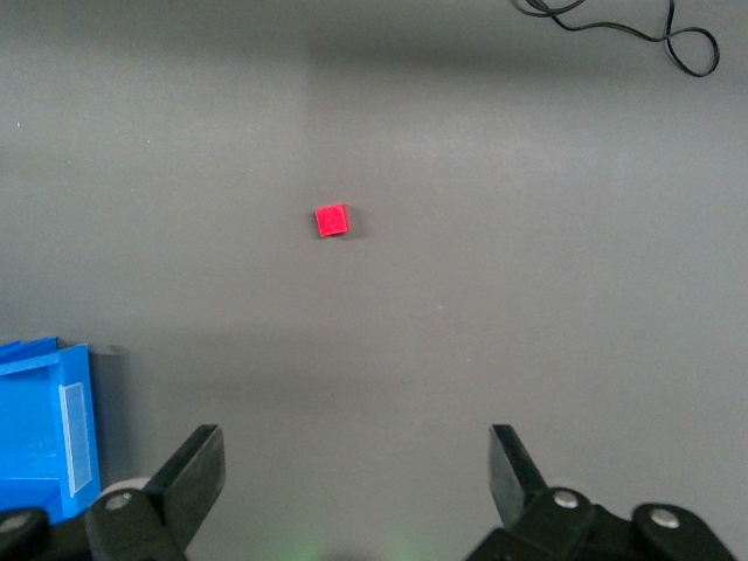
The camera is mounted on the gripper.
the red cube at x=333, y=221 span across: 0.04 m.
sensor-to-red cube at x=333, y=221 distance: 0.58 m.
